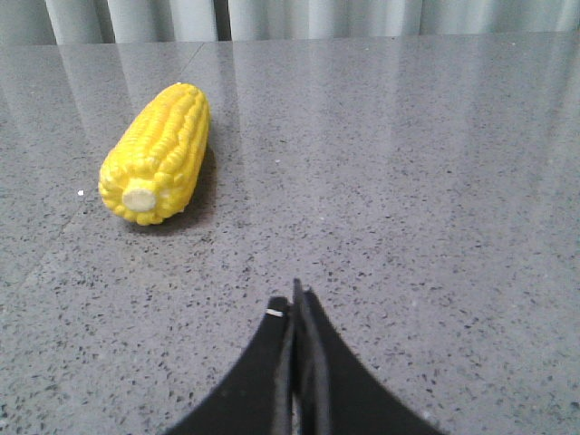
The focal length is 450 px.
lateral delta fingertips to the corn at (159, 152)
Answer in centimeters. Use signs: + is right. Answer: -7.1
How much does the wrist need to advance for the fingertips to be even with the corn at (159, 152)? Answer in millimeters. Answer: 131
